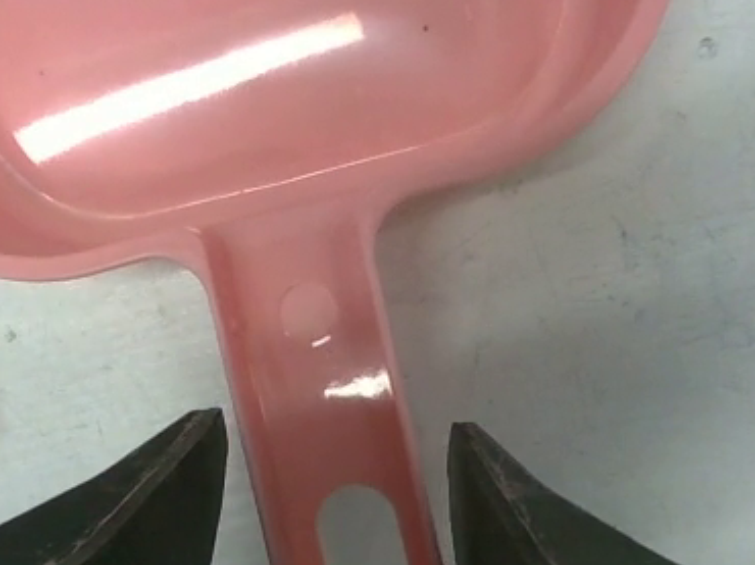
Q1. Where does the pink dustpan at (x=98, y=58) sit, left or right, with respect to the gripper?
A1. Left

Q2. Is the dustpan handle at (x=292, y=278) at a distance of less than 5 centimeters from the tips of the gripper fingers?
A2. Yes

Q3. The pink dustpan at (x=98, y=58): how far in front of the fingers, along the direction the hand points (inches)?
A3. About 2.2 inches

